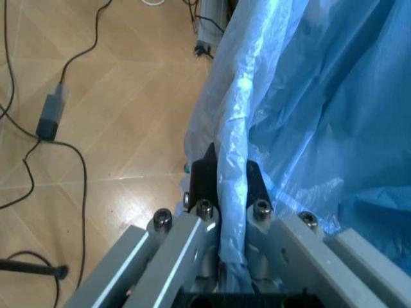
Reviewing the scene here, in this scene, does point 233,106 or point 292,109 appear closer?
point 233,106

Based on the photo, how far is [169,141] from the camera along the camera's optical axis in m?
0.855

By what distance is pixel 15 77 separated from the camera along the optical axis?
79.9 cm

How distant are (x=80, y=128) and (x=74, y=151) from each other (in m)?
0.073

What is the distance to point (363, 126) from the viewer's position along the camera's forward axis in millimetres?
190

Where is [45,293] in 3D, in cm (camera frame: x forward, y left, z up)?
(64.7, 50.1, -33.0)

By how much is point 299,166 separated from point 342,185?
4.2 cm

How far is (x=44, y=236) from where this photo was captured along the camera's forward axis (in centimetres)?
68.5

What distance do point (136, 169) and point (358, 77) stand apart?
0.744 meters

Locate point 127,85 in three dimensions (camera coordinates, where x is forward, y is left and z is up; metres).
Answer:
(0.881, 0.328, 0.217)

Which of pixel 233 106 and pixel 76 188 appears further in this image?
pixel 76 188

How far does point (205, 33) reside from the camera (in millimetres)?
974

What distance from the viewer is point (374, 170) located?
0.190m

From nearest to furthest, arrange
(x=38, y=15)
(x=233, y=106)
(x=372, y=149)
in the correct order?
(x=233, y=106)
(x=372, y=149)
(x=38, y=15)

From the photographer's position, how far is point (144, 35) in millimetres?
960

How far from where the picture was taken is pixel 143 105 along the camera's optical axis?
872 mm

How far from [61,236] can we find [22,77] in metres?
0.501
